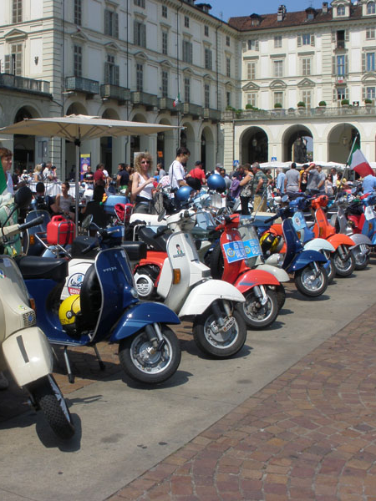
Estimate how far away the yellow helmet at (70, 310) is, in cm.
498.4
